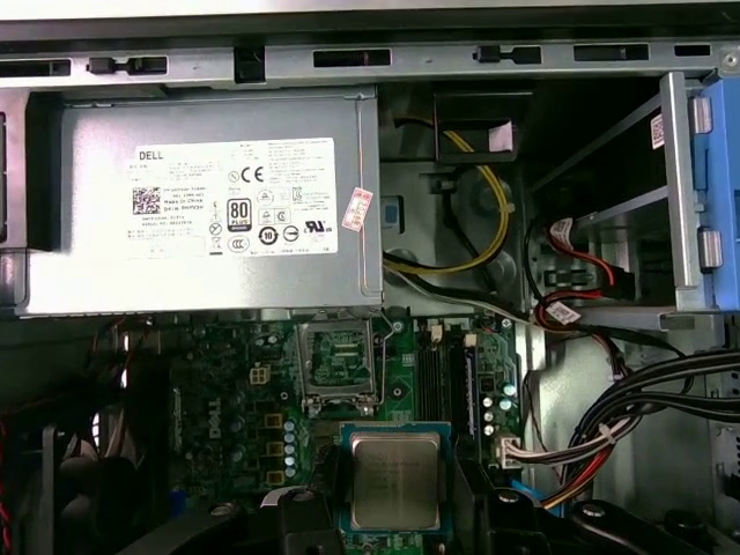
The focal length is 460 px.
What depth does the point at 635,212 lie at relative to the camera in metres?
0.207

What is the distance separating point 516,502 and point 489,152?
11.9cm

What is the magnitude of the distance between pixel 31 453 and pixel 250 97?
0.499 feet

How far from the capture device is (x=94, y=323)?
223 mm

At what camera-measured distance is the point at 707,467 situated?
32.3 cm

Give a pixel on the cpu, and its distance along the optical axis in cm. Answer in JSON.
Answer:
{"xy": [396, 472], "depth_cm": 15.1}

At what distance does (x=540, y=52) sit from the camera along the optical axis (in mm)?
161

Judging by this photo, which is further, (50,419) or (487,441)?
(487,441)

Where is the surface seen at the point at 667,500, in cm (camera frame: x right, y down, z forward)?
(21.2, 15.4, 32.1)

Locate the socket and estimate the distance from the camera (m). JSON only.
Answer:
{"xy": [338, 357], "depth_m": 0.305}

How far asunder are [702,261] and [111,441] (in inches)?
10.25

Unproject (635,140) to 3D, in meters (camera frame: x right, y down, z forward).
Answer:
(0.114, -0.061, 0.194)

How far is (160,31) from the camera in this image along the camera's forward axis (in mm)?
156

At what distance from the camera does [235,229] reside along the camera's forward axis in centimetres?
16.7

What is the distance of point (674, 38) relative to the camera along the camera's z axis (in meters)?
0.161

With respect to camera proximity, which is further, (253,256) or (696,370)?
(696,370)

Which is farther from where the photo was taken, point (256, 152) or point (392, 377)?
point (392, 377)

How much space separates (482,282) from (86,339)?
239mm

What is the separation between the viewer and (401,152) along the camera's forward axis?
0.297 metres
